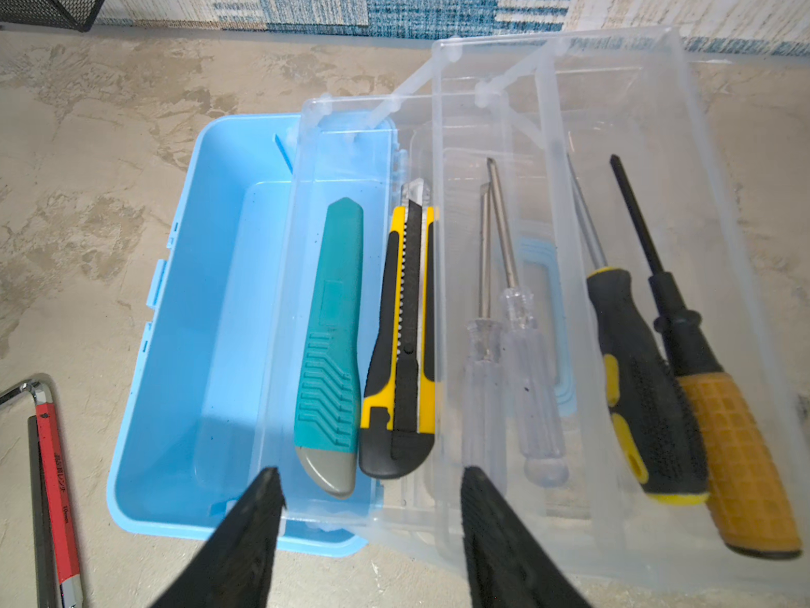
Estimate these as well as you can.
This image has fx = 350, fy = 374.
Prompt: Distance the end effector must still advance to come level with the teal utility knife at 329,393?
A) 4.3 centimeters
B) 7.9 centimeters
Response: B) 7.9 centimeters

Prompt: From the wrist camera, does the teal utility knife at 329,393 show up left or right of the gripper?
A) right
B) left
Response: B) left

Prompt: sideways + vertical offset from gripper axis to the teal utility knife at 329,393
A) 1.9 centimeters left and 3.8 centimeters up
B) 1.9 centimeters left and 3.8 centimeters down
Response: B) 1.9 centimeters left and 3.8 centimeters down

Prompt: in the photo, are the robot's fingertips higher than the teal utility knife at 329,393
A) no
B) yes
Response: A) no

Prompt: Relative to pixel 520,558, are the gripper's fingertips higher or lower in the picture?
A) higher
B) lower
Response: A) higher

